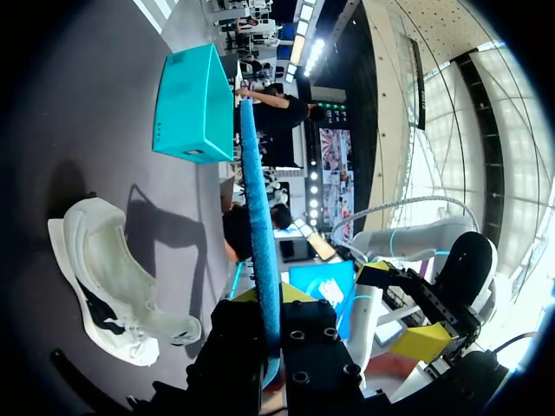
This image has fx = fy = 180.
Query: From the camera, how far is the spot at x=349, y=146? Tell me briefly.
Result: Close to 6.13 metres.
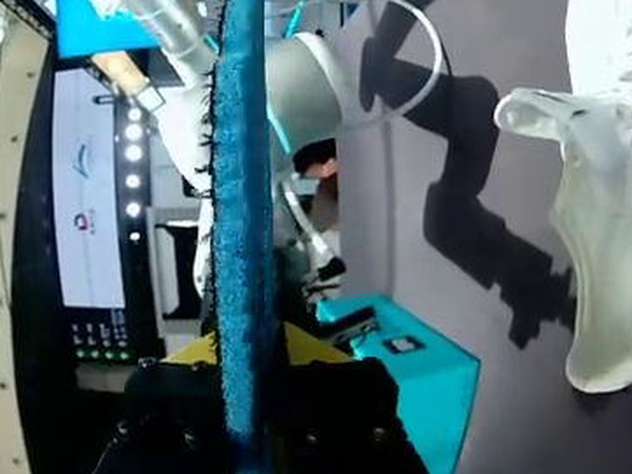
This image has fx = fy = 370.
Query: From the camera, how far is the spot at x=480, y=177? Tell me briefly.
Result: Close to 0.44 metres.
